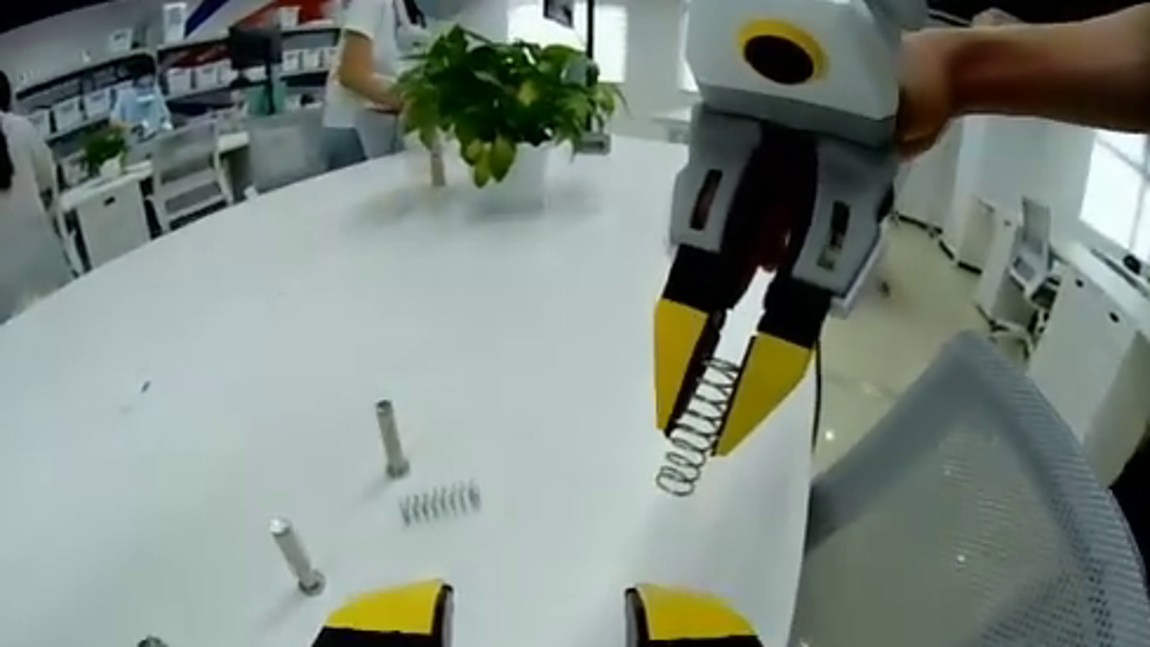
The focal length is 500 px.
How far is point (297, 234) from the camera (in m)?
0.763
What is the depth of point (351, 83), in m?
1.221
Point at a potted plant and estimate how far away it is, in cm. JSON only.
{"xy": [509, 102], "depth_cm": 70.4}
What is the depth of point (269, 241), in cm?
74.2
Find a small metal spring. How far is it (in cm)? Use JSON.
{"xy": [443, 502], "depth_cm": 30.9}
